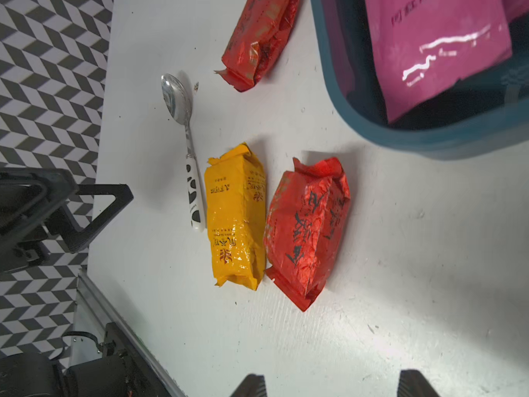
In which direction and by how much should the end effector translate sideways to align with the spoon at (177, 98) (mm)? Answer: 152 mm to the left.
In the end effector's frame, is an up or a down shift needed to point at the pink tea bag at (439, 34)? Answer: Up.
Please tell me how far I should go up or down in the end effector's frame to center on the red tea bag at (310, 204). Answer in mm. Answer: 26 mm up.
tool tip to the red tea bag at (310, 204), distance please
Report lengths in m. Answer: 0.096 m.
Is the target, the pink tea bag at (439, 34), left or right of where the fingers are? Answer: Right.
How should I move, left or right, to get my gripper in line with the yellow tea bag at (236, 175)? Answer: Left.
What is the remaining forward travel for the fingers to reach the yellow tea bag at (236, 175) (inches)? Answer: 5.6 in.
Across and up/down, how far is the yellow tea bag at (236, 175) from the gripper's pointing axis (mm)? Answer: 59 mm to the left, then 29 mm up.
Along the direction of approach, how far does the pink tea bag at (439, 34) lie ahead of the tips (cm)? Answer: 7.2 cm.
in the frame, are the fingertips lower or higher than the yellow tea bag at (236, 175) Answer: Lower.
